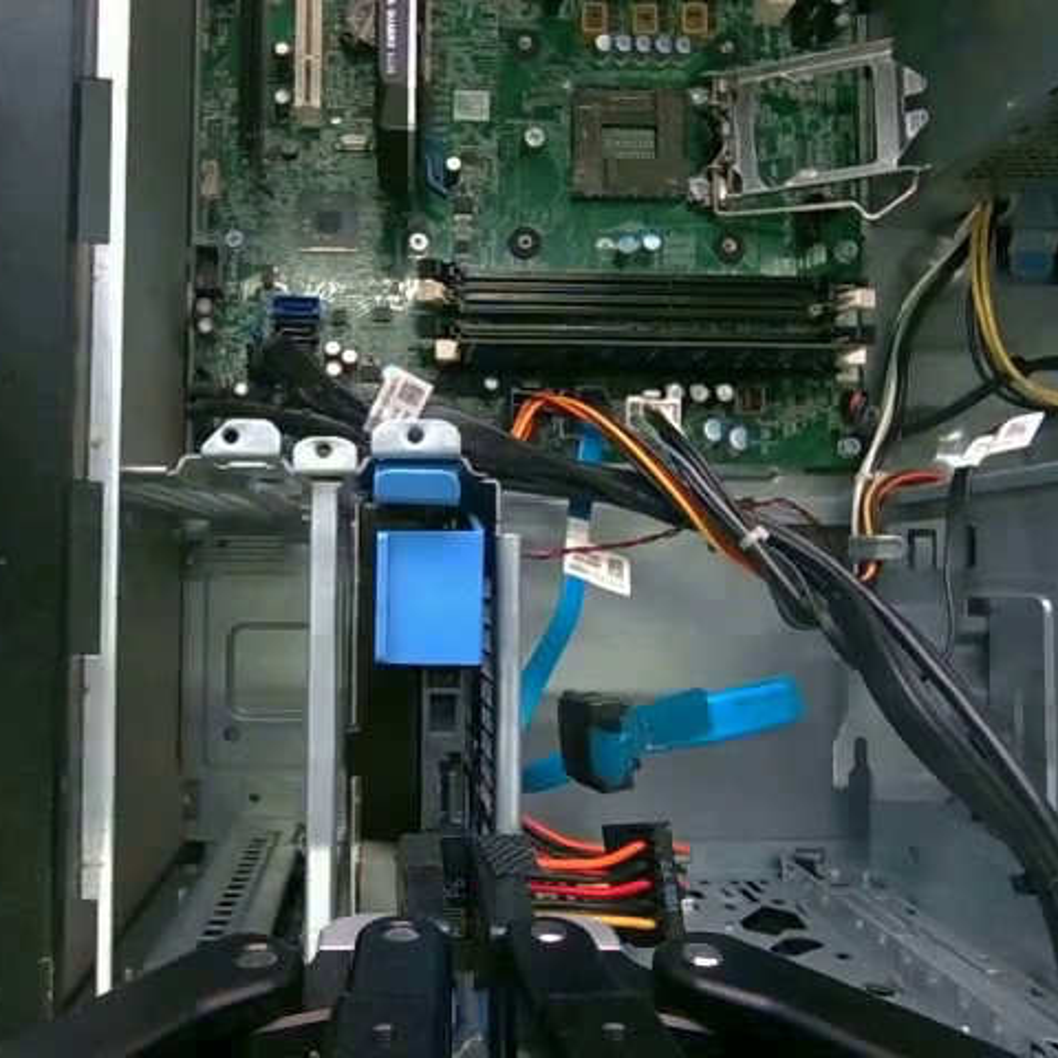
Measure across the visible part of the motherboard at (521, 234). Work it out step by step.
Physical size ≈ 24.3 cm
Opposite edges: (197, 234), (862, 234)
Size in pixels = 862 − 197 = 665 px
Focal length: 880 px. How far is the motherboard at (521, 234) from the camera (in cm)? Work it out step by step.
Depth = focal length × physical size / size in pixels = 880 × 24.3 / 665 = 32.2 cm
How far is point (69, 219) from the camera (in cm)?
15.8
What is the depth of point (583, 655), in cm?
33.1
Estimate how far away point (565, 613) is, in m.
0.260
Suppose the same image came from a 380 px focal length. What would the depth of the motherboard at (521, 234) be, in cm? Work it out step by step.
Depth = focal length × physical size / size in pixels = 380 × 24.3 / 665 = 13.9 cm
